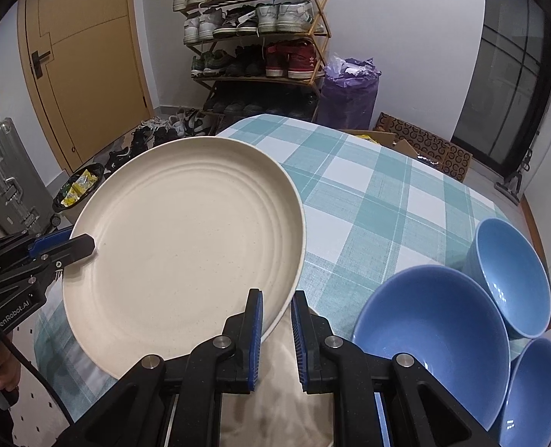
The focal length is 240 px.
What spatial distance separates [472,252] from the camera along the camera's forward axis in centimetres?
18.6

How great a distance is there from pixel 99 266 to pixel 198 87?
1.674 m

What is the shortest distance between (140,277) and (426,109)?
45.58 inches

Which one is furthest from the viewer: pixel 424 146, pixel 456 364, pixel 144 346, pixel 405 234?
pixel 424 146

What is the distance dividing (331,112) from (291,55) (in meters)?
0.282

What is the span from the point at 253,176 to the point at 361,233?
0.183m

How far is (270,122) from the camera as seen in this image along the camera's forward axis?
1.692 feet

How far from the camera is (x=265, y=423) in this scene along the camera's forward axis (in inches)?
5.86

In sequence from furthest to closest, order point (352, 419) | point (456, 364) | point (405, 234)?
1. point (405, 234)
2. point (456, 364)
3. point (352, 419)

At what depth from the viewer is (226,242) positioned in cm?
16.8

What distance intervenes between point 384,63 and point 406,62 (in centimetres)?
10.2

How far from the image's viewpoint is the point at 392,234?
0.297 metres

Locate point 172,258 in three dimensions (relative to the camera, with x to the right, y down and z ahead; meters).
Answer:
(-0.078, 0.025, 0.165)

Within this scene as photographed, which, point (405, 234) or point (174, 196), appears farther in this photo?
point (405, 234)

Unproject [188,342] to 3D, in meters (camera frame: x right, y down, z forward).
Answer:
(-0.056, 0.075, 0.129)

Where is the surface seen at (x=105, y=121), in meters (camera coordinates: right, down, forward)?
(-1.303, -0.818, 1.333)

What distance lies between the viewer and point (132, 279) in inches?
6.10

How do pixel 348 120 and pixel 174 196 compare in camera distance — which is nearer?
pixel 174 196

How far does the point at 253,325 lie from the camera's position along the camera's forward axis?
0.087 m

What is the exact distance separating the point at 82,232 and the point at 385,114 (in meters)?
1.123

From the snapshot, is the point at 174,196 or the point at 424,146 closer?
the point at 174,196

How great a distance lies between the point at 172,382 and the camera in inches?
2.27

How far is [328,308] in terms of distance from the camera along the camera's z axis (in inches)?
9.14
